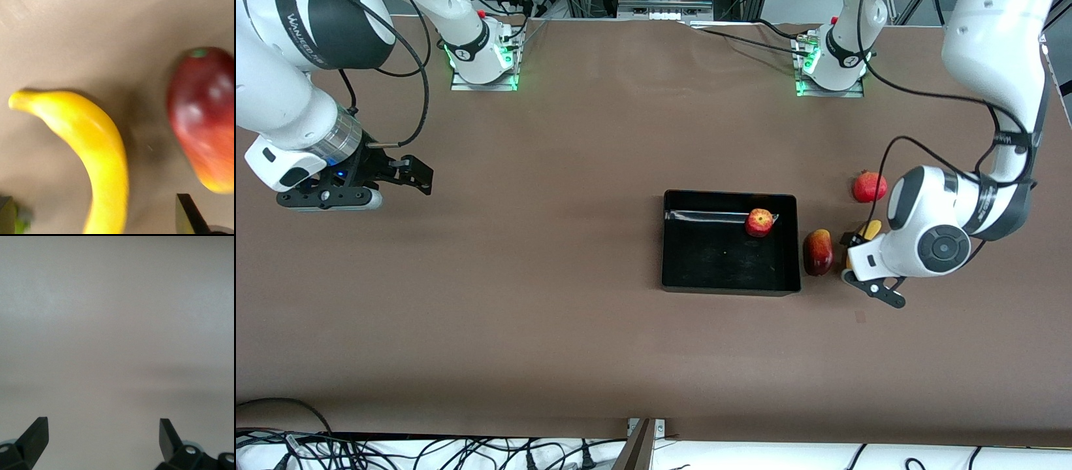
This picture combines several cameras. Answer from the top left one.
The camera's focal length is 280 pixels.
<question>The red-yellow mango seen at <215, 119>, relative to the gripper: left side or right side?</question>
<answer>Right</answer>
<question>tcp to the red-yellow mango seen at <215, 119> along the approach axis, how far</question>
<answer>2 centimetres</answer>
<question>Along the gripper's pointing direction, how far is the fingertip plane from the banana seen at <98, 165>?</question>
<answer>6 centimetres</answer>
